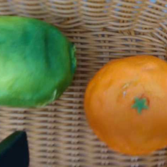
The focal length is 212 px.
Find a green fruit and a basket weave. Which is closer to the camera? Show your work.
Green fruit: pixel (26, 61), depth ≈ 13.4 cm
Basket weave: pixel (100, 31), depth ≈ 19.6 cm
Compare the depths: 13.4 < 19.6
Closer: green fruit
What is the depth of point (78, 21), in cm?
18.9
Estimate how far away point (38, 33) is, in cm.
14.2
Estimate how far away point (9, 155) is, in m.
0.10
